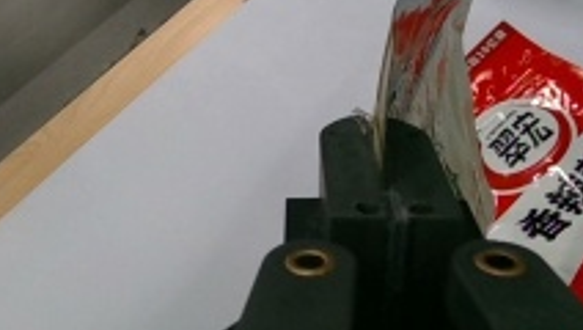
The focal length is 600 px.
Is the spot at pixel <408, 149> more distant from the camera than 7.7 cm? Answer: yes
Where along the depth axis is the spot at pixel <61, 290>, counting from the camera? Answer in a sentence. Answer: The spot at pixel <61, 290> appears at a camera distance of 41.2 cm.
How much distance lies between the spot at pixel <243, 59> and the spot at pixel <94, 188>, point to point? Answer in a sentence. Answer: Taking depth into account, the spot at pixel <243, 59> and the spot at pixel <94, 188> are 16.6 cm apart.
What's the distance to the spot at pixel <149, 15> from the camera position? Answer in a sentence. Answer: The z-distance from the camera to the spot at pixel <149, 15> is 171.7 cm.
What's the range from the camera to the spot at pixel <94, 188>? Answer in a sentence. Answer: From where the picture was taken, the spot at pixel <94, 188> is about 46.6 cm away.
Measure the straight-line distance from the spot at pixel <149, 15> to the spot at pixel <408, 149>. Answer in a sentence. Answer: As the crow flies, the spot at pixel <149, 15> to the spot at pixel <408, 149> is 172.5 cm.
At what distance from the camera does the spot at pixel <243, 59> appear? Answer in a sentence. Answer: The spot at pixel <243, 59> is at a depth of 52.1 cm.
